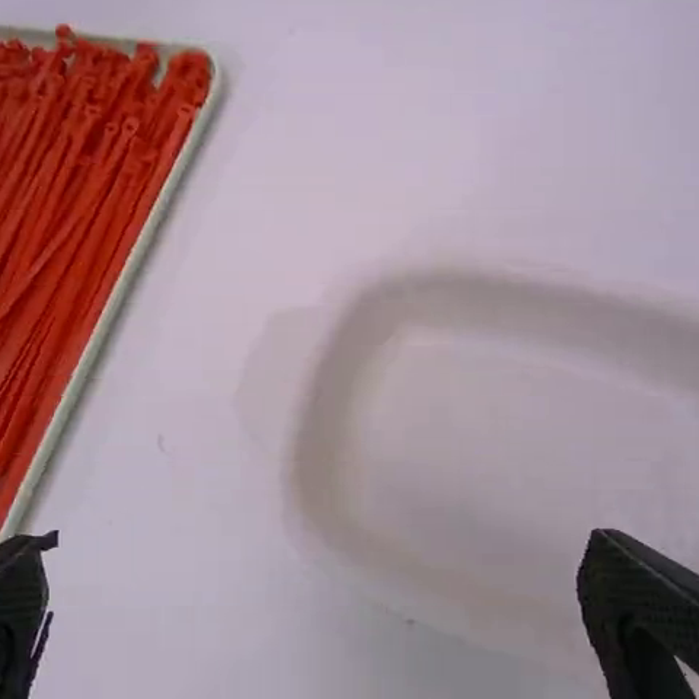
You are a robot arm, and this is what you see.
What's the along-axis gap between the gripper tips and the white dish at <491, 415>? Use a full sentence.
=> Along the tool axis, the white dish at <491, 415> sits beyond the tool tip by 5.9 inches.
In the photo, does the white dish at <491, 415> appear to the left of the hand? Answer yes or no.
=> No
